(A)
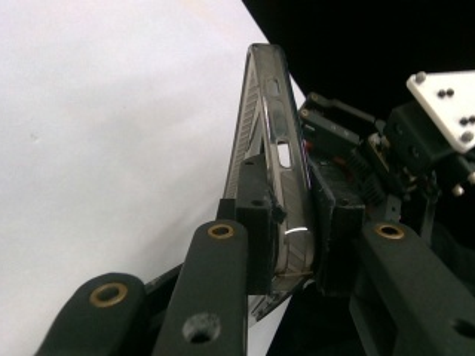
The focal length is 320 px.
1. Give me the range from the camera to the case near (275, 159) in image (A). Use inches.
3.8 in
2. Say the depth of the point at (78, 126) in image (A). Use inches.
9.6 in
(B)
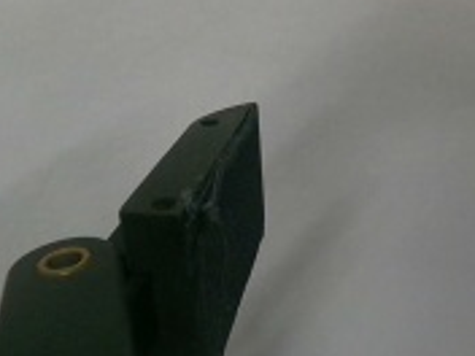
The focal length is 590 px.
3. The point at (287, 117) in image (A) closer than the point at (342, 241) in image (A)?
No
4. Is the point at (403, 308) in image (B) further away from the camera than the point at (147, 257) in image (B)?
Yes
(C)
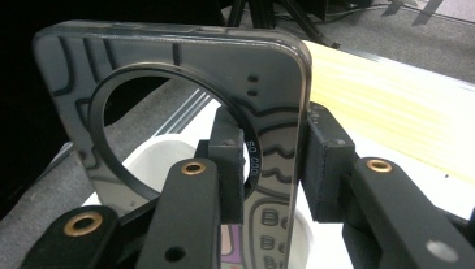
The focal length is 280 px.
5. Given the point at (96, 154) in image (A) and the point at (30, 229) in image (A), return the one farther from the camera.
The point at (96, 154) in image (A)
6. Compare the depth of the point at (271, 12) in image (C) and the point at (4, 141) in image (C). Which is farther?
The point at (271, 12) in image (C)
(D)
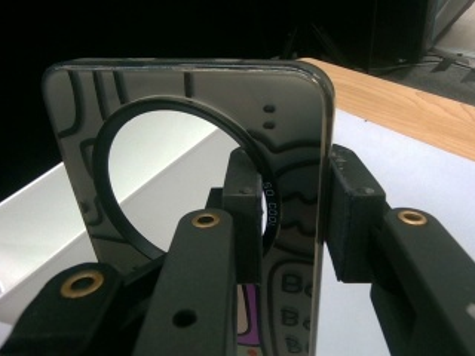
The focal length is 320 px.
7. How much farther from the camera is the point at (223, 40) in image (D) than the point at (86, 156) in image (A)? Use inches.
41.2 in
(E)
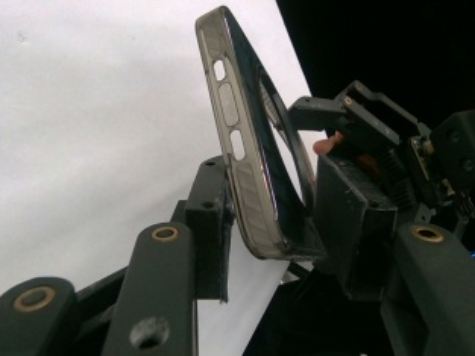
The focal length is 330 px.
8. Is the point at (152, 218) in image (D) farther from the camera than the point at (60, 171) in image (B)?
Yes
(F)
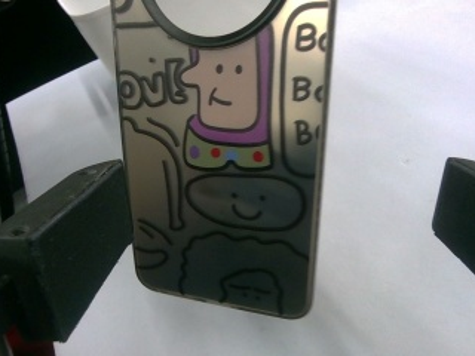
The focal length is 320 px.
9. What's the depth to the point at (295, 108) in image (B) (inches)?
7.2 in
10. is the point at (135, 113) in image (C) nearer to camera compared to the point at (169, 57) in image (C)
No
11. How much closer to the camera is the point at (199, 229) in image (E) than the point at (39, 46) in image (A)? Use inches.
6.5 in
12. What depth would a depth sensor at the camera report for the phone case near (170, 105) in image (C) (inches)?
45.7 in
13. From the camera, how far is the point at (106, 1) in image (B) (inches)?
7.5 in
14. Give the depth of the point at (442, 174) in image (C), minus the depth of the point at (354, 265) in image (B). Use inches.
1.4 in
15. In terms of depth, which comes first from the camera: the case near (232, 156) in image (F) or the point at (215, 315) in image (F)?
The case near (232, 156) in image (F)
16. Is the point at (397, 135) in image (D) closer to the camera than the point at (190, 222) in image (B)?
No
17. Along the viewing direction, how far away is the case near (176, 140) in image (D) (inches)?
14.7 in
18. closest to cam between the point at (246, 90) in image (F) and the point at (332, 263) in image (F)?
The point at (246, 90) in image (F)
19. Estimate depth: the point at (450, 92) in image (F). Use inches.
9.8 in
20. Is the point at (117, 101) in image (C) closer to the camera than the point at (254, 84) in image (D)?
No
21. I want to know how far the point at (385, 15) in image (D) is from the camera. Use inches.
52.9 in
